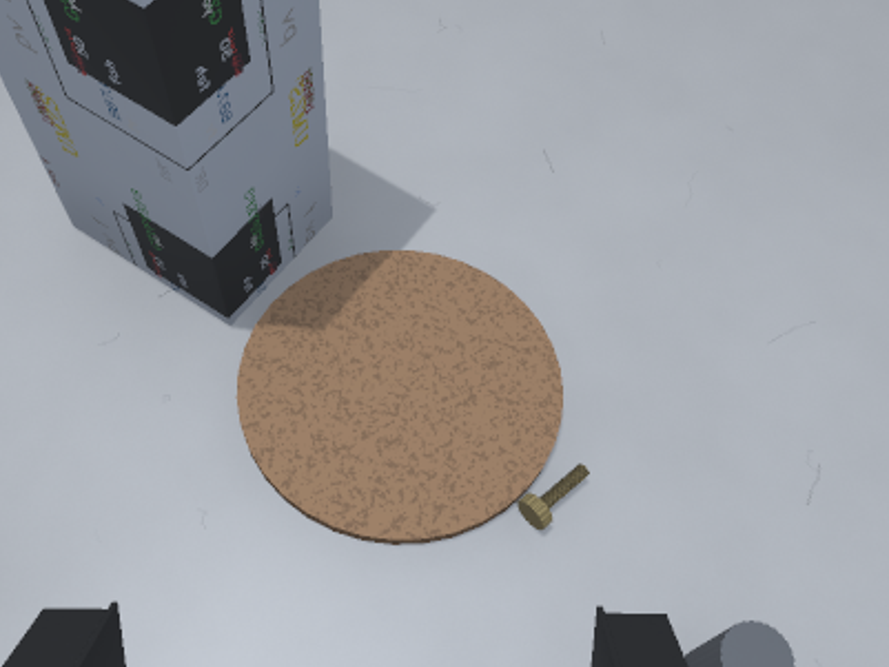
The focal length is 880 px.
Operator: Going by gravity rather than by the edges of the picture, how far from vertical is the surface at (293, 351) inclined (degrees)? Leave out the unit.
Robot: 90
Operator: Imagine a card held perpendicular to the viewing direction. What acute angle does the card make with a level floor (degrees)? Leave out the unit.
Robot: 31
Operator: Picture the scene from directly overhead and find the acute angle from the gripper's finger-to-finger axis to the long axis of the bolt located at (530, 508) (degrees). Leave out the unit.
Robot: 42
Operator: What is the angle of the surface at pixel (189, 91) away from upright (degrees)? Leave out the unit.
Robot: 0
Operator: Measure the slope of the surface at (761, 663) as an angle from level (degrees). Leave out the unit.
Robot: 0
